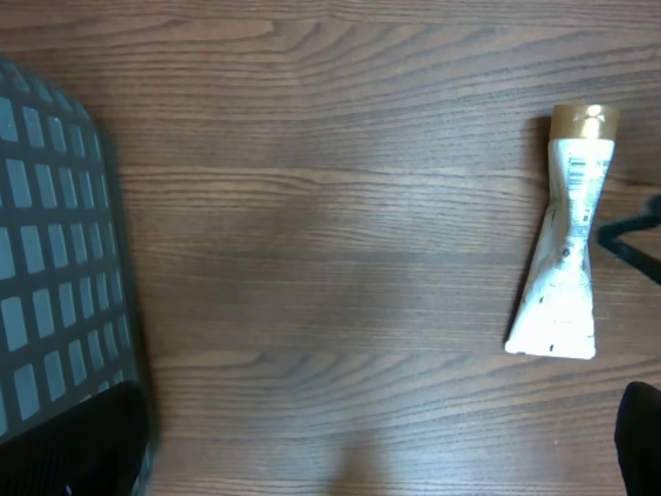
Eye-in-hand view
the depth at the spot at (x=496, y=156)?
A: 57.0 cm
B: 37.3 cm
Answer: B: 37.3 cm
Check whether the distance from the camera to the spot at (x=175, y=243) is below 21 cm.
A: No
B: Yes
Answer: A: No
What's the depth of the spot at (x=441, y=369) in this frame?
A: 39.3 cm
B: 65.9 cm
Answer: A: 39.3 cm
